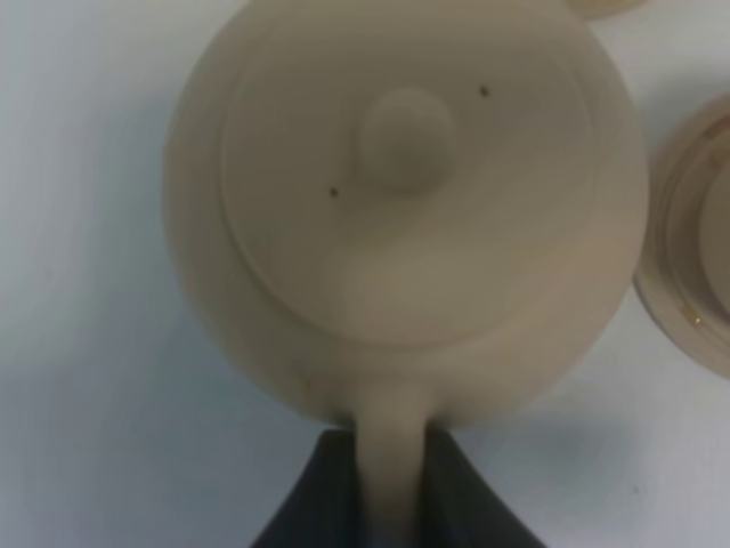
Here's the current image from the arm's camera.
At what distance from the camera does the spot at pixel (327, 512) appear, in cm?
9.1

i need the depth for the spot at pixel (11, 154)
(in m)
0.198

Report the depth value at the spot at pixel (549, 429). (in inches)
6.8

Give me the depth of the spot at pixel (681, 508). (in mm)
166

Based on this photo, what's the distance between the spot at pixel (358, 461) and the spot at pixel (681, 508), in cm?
9.9

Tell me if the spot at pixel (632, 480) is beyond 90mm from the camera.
Yes

